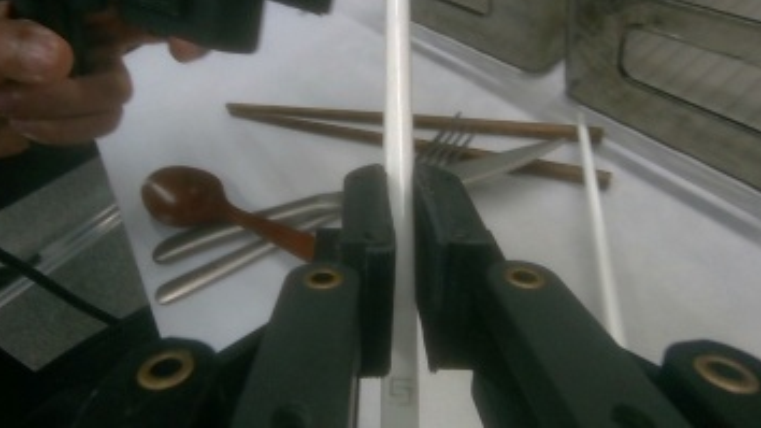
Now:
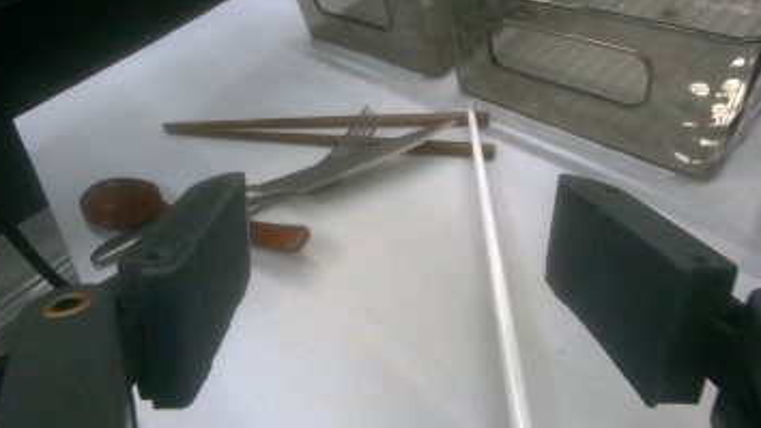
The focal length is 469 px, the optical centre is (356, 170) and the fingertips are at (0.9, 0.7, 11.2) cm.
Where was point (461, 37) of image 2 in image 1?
[581, 38]
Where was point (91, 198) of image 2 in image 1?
[152, 187]
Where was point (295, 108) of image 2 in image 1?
[371, 99]
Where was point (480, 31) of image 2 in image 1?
[609, 35]
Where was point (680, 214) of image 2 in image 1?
out of view
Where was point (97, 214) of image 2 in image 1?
[158, 206]
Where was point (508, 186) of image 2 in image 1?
[626, 227]
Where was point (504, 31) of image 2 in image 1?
[640, 38]
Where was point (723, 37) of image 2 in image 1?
out of view
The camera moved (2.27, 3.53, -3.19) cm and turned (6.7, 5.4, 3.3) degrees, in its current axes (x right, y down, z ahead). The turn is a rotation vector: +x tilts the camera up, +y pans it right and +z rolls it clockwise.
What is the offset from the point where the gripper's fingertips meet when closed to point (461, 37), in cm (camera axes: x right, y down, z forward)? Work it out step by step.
Match in image 1: (581, 38)
Lens distortion: small
Without the rotation = (581, 38) rotated by (-6.7, -5.4, -3.3) degrees = (518, 89)
Shift in x = 518 - 461 = 57 px
Pixels from centre = 518 - 356 = 162 px
Depth = (focal length * move right - pixels from centre * move ahead) / shift = (469 * 2.27 - 162 * (-3.19)) / 57 = (1064.63 - (-516.78)) / 57 = 1581.41 / 57 = 27.7 cm
Right of the camera = (x - centre x) * depth / focal length = (461 - 356) * 27.7 / 469 = 6.2 cm
Down from the camera = (y - centre y) * depth / focal length = (37 - 170) * 27.7 / 469 = -7.9 cm
From the fingertips = (right, down, depth) - fingertips = (6.2, -7.9, 27.7) - (0.9, 0.7, 11.2) = (5.3, -8.6, 16.5) cm
Between the fingers? no
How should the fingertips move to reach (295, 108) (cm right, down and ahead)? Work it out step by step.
Match in image 1: (371, 99)
Lens distortion: small
Without the rotation = (371, 99) rotated by (-6.7, -5.4, -3.3) degrees = (324, 155)
Shift in y = 155 - 108 = 47 px
Pixels from centre = 155 - 170 = -15 px
Depth = (focal length * move down - pixels from centre * move ahead) / shift = (469 * 3.53 - (-15) * (-3.19)) / 47 = (1655.57 - 47.85) / 47 = 1607.72 / 47 = 34.2 cm
Right of the camera = (x - centre x) * depth / focal length = (295 - 356) * 34.2 / 469 = -4.4 cm
Down from the camera = (y - centre y) * depth / focal length = (108 - 170) * 34.2 / 469 = -4.5 cm
From the fingertips = (right, down, depth) - fingertips = (-4.4, -4.5, 34.2) - (0.9, 0.7, 11.2) = (-5.3, -5.2, 23.0) cm
Between the fingers? no
